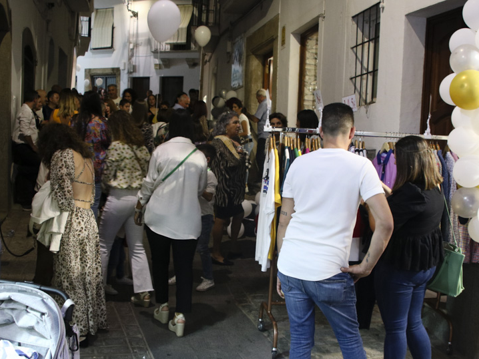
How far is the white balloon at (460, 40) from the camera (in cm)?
422.3
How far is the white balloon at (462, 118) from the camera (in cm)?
410.5
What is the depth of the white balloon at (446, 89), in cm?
420.1
